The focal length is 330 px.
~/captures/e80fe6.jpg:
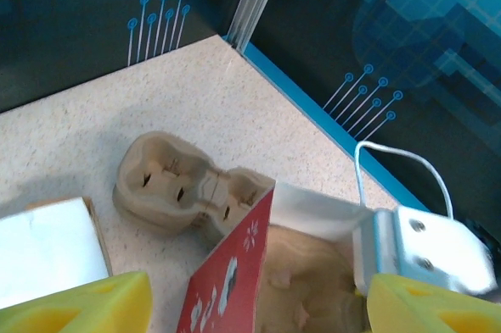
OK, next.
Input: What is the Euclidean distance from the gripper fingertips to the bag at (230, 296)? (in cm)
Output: 15.0
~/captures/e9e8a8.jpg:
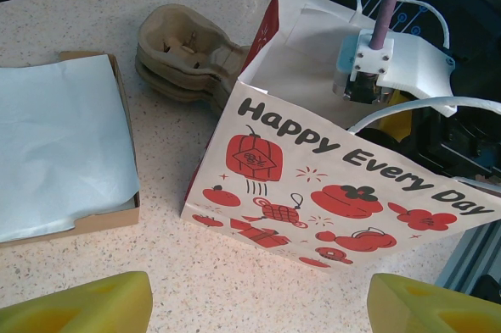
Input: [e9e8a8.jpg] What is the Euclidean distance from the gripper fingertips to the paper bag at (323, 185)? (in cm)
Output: 17.1
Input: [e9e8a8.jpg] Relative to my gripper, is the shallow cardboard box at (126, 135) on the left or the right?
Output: left
